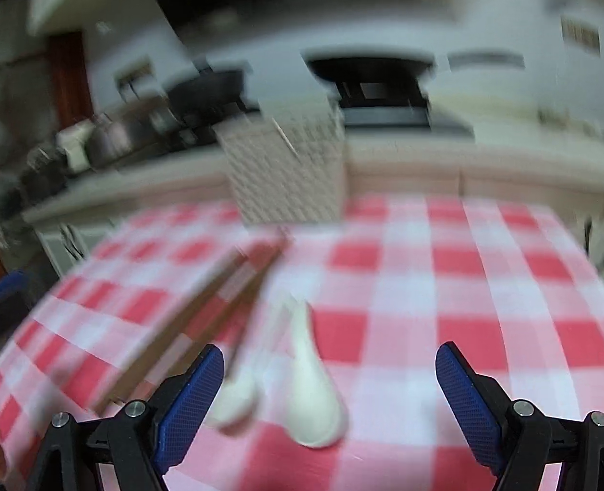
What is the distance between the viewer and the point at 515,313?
7.95 inches

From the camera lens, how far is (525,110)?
704 mm

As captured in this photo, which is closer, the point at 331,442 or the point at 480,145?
the point at 331,442

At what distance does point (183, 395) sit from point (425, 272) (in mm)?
253

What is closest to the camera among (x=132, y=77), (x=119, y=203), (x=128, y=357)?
(x=128, y=357)

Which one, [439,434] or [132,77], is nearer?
[439,434]

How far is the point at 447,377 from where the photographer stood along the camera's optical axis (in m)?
0.10

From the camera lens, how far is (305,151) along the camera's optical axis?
1.105ft

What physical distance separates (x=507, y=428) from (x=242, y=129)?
0.37m

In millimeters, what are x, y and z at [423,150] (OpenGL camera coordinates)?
(163, 133, -367)

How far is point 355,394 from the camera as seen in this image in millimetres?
177

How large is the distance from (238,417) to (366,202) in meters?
0.35

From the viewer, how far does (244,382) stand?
20.0cm

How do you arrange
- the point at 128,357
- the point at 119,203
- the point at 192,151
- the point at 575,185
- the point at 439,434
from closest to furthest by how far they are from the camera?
1. the point at 439,434
2. the point at 128,357
3. the point at 575,185
4. the point at 192,151
5. the point at 119,203

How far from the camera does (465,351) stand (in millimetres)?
185

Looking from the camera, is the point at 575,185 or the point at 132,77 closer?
the point at 575,185

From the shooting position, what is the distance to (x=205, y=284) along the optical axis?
318mm

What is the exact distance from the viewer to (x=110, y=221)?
0.69 metres

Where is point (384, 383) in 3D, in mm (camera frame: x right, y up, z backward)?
(55, -93, -180)

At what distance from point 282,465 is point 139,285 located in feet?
0.98

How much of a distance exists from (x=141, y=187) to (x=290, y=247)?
0.40 meters

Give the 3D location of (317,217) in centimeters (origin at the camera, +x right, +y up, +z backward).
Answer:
(1.9, 3.6, -38.3)

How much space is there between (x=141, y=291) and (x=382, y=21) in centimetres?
96.7
